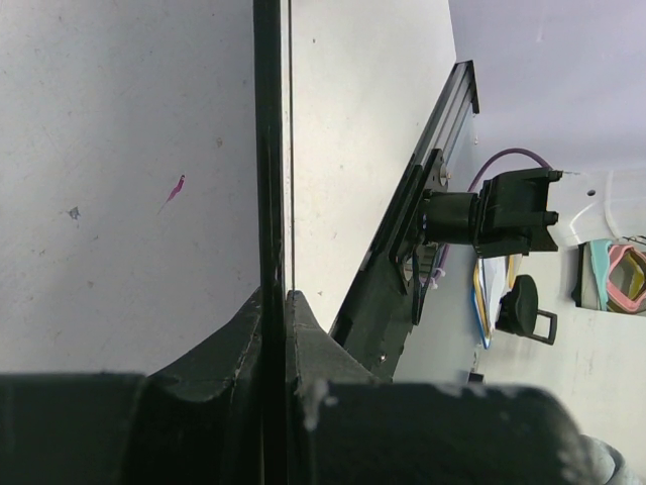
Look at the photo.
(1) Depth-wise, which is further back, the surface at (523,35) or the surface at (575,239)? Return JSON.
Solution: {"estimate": "surface at (523,35)"}
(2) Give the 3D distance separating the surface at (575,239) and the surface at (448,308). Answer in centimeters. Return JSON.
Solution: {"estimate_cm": 28.6}
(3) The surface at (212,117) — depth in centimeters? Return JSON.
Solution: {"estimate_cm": 24.0}
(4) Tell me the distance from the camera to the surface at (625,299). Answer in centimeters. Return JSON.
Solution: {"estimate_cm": 243.8}
